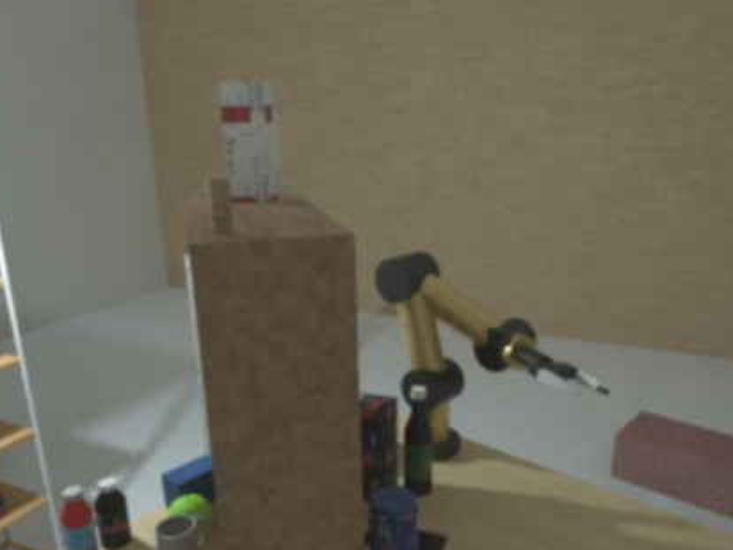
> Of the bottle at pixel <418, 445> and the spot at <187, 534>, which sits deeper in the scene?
the bottle at pixel <418, 445>
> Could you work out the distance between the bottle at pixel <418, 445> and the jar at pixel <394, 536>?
roughly 28.6 cm
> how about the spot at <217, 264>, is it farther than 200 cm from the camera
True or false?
false
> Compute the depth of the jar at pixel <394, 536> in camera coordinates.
roughly 101.3 cm
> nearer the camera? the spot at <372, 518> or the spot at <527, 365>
the spot at <372, 518>
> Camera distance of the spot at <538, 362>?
roughly 130.9 cm
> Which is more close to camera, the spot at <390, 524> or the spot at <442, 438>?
the spot at <390, 524>
